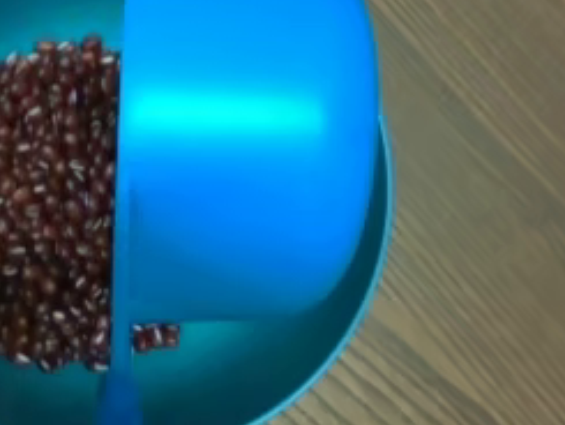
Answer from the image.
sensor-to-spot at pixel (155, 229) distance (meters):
0.129
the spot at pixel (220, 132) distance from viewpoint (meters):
0.127
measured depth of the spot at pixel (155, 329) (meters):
0.268
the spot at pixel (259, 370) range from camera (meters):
0.247
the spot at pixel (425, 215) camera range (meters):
0.369
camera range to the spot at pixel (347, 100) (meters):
0.136
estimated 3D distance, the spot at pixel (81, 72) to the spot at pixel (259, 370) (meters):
0.123
